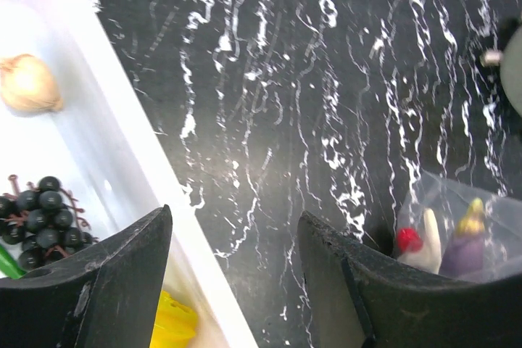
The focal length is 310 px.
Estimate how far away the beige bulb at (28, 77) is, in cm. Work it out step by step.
True size ≈ 5.1 cm
Opposite edges: (25, 54), (33, 113)
Size in pixels = sqrt((33 - 25)^2 + (113 - 54)^2) = 60 px
Distance from the camera = focal length * true size / size in pixels = 310 * 5.1 / 60 = 26.4 cm
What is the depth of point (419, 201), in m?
0.437
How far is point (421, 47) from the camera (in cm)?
45.8
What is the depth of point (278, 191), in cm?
37.3
